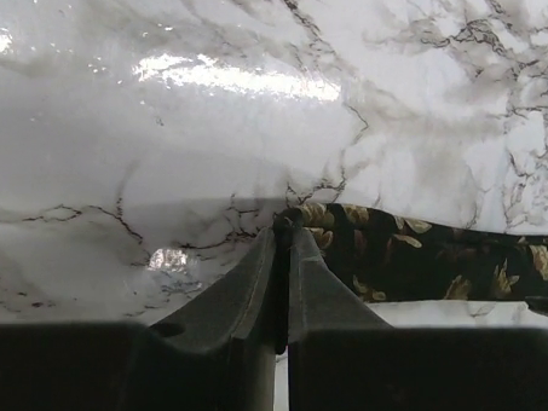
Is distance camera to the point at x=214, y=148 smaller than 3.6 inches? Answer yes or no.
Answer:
no
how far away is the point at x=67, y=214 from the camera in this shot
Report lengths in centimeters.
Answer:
15.1 centimeters
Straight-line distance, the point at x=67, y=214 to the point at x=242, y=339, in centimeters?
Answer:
10.2 centimeters
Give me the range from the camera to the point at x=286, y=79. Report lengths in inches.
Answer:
7.1 inches
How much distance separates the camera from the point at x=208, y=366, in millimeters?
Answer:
46 millimeters
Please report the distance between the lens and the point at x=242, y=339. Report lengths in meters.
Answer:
0.070 meters
